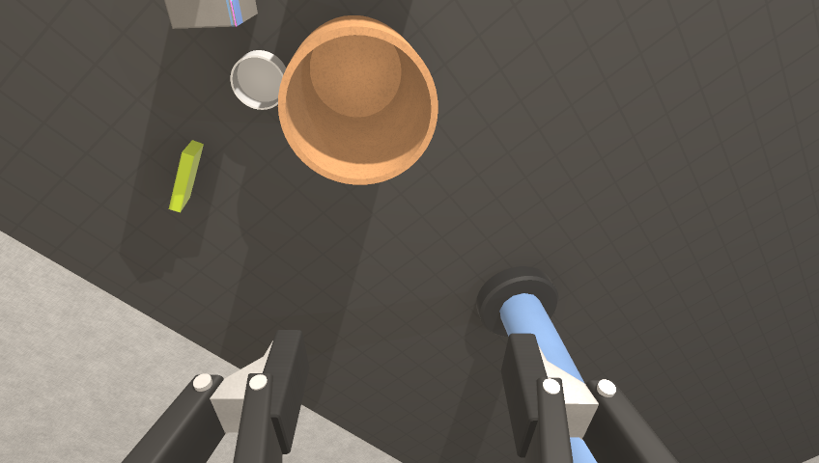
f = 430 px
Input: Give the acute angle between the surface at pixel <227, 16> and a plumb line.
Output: 89 degrees
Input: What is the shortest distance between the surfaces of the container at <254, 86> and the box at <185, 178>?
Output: 2.3 in
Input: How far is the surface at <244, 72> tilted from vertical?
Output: 90 degrees
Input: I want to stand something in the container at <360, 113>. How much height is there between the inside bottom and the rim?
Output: 4.2 in
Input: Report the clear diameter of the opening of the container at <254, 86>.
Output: 1.4 in
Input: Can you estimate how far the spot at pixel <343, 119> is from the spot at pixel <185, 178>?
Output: 5.2 in
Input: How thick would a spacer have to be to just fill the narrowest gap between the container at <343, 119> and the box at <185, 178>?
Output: 3.8 in
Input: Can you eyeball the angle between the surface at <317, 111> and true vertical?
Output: 6 degrees
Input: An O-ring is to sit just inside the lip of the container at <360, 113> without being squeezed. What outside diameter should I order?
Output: 3.3 in
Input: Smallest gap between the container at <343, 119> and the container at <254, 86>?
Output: 0.4 in
